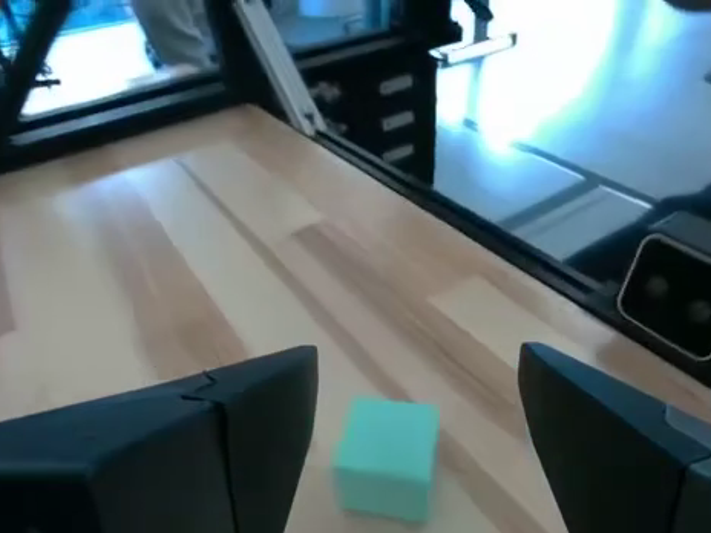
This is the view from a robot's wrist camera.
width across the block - 2.9 cm
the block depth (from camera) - 14.8 cm
